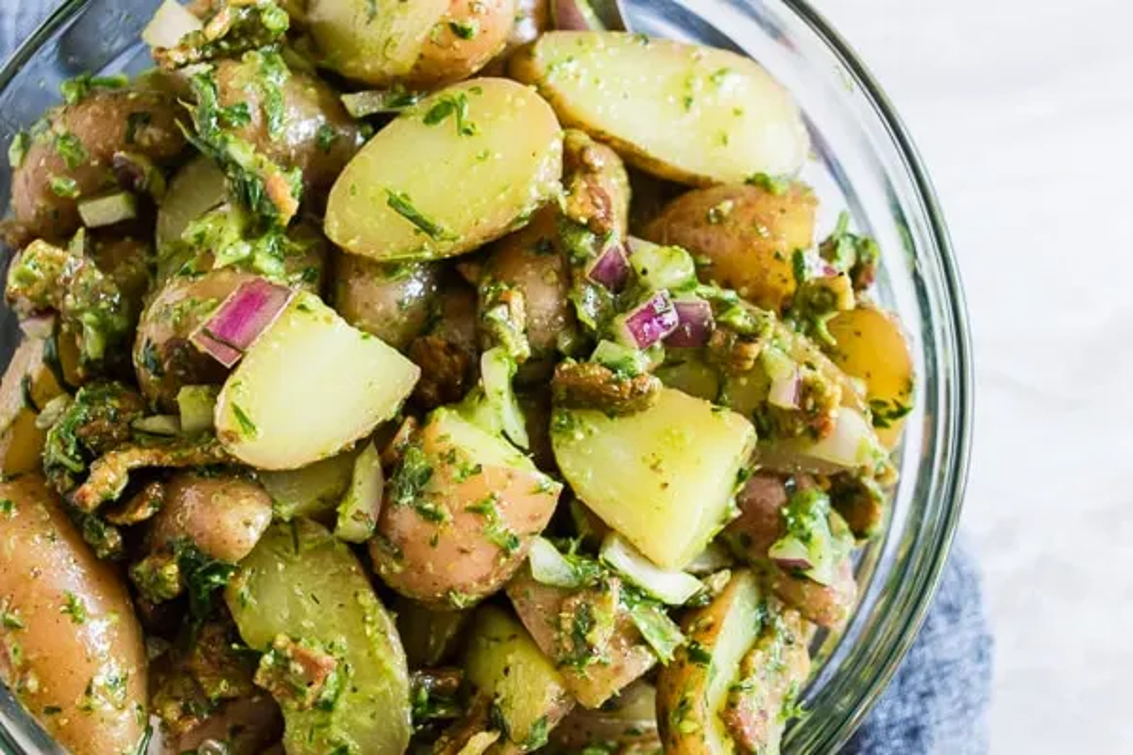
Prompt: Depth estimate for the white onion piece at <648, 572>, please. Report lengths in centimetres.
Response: 41.1 cm

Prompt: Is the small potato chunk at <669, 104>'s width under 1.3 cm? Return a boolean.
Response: False

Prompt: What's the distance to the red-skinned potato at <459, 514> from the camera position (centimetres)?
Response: 39.7 cm

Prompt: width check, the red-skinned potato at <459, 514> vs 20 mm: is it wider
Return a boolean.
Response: True

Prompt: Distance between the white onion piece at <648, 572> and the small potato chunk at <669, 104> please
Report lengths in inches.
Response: 3.7 in

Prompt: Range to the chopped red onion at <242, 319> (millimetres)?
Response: 395 mm

